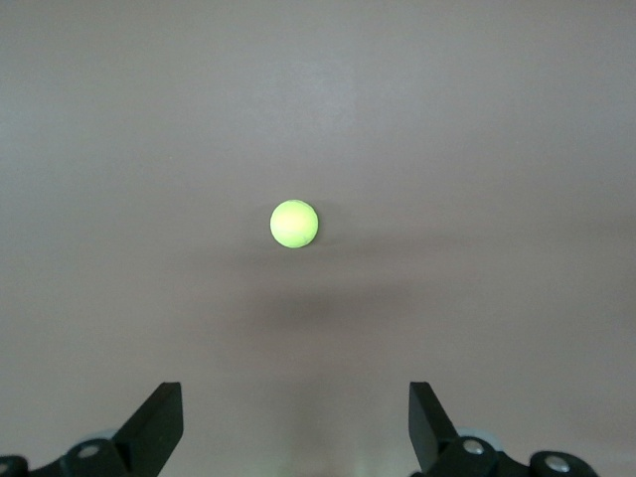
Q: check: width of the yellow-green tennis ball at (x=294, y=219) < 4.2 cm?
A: no
